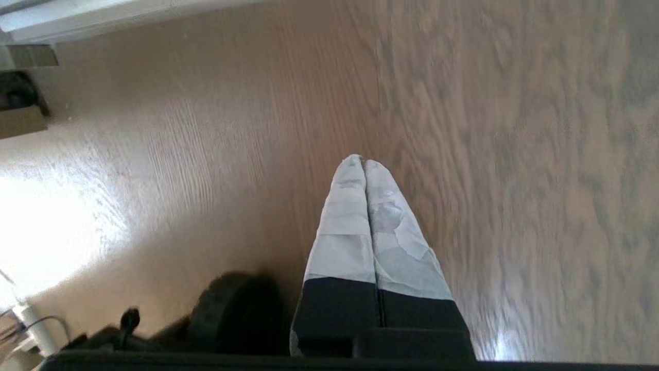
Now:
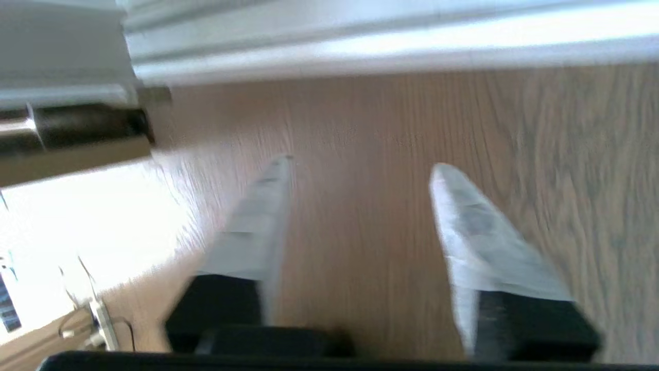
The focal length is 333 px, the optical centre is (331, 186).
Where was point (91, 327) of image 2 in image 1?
[18, 334]
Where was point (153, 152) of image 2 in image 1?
[51, 126]
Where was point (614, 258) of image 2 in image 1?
[466, 151]
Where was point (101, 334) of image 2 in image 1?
[31, 337]
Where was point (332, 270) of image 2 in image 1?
[246, 215]
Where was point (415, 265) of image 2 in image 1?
[315, 193]
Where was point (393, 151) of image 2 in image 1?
[278, 83]
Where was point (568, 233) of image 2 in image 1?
[429, 135]
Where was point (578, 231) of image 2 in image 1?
[437, 132]
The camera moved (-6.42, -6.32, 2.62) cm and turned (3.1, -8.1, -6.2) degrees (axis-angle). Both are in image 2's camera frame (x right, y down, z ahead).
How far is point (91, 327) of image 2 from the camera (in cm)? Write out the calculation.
In image 1: (18, 334)
Lens distortion: small
Without the rotation = (18, 334) rotated by (-3.1, 8.1, 6.2) degrees = (78, 308)
Parallax in y = 308 - 327 = -19 px
Pixels from centre = 308 - 186 = 122 px
Depth = (focal length · move down - pixels from centre · move ahead) / parallax = (333 · (-6.32) - 122 · 2.62) / (-19) = (-2104.56 - 319.64) / (-19) = -2424.2 / (-19) = 127.6 cm
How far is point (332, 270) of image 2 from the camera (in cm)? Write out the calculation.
In image 1: (246, 215)
Lens distortion: small
Without the rotation = (246, 215) rotated by (-3.1, 8.1, 6.2) degrees = (291, 226)
Parallax in y = 226 - 270 = -44 px
Pixels from centre = 226 - 186 = 40 px
Depth = (focal length · move down - pixels from centre · move ahead) / parallax = (333 · (-6.32) - 40 · 2.62) / (-44) = (-2104.56 - 104.8) / (-44) = -2209.36 / (-44) = 50.2 cm
